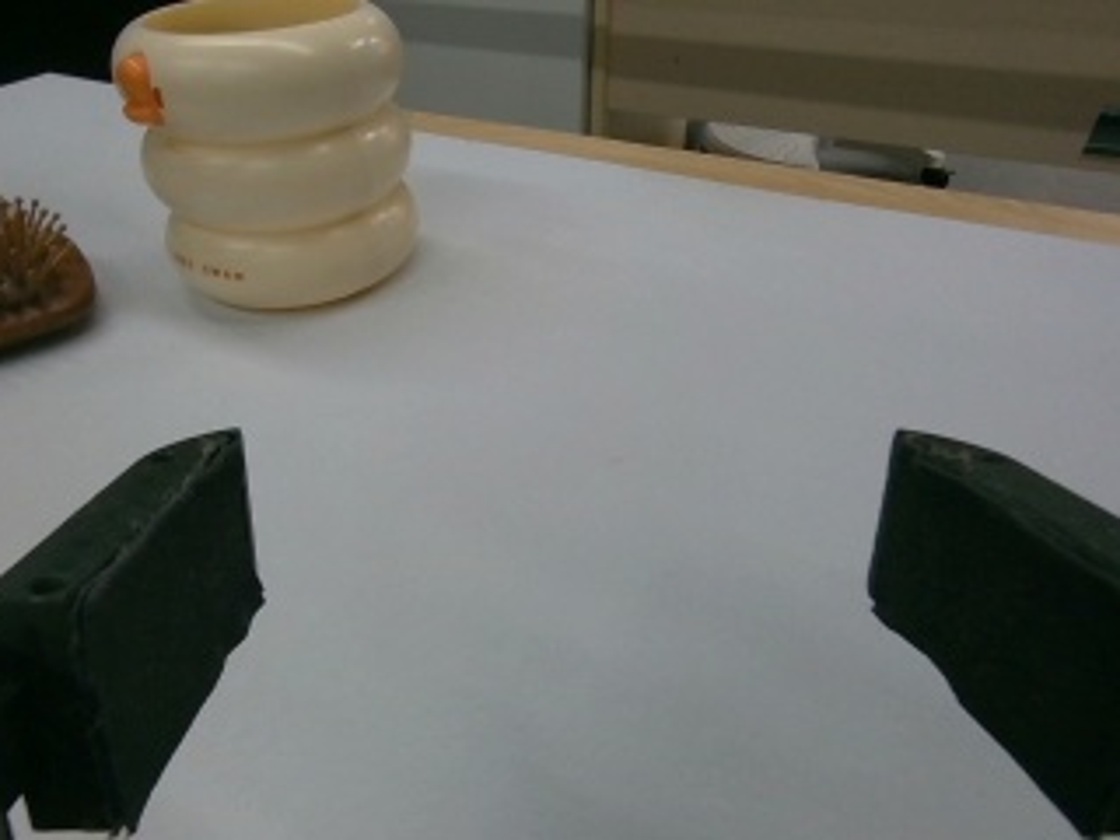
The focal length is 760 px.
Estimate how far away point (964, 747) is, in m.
0.151
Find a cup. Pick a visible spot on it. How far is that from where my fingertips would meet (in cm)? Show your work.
Where the fingertips would meet: pixel (554, 463), depth ≈ 11.2 cm
Cup: pixel (257, 78), depth ≈ 24.0 cm
Forward = object depth - fingertip depth = 24.0 - 11.2 = 12.8 cm
Right of the fingertips ≈ -8.4 cm
Down from the fingertips ≈ -11.5 cm
Total distance = √(forward² + right² + down²) = √(12.8² + (-8.4)² + (-11.5)²) = 19.1 cm
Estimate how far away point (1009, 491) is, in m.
0.080
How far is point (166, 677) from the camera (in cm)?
7.4
